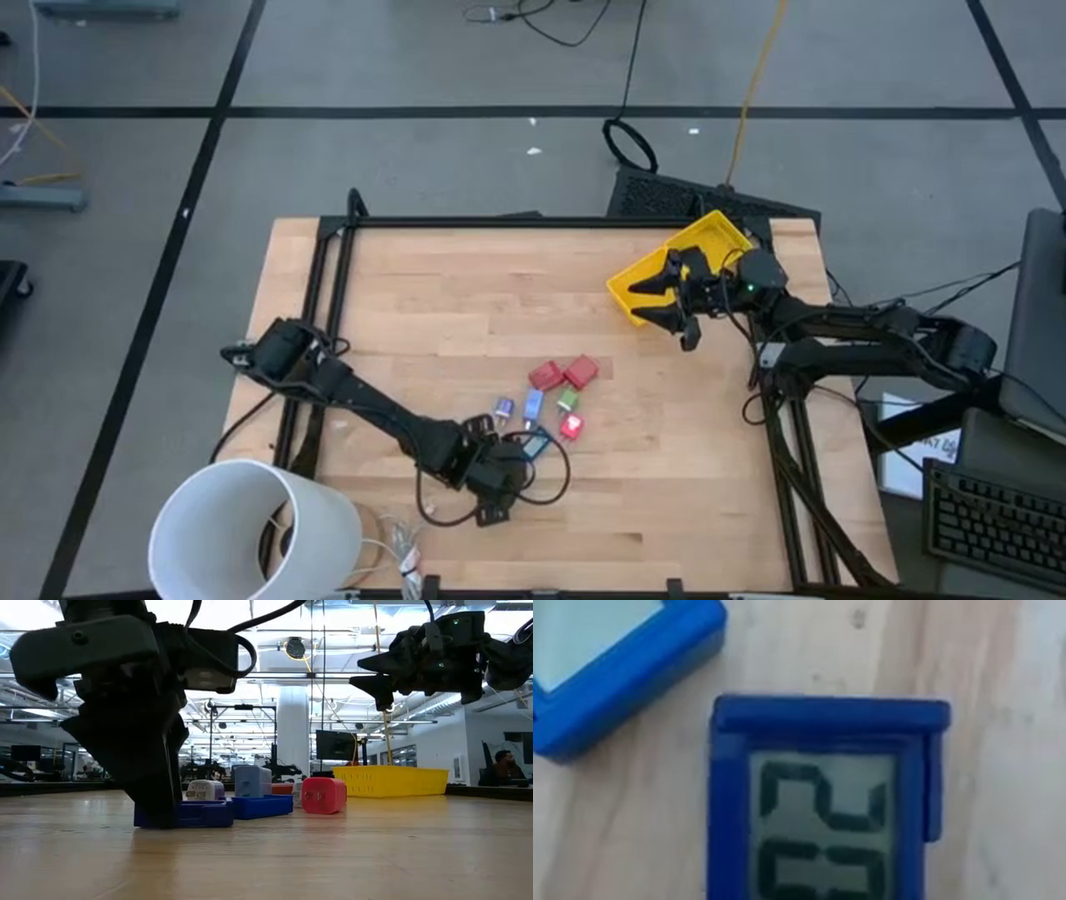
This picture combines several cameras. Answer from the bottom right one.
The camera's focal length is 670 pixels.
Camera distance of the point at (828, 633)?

about 109 mm

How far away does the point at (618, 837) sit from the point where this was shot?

about 102 mm

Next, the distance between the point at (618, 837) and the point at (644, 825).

about 5 mm

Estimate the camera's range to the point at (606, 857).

about 101 mm

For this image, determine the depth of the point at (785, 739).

about 87 mm

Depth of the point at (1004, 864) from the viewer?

about 109 mm

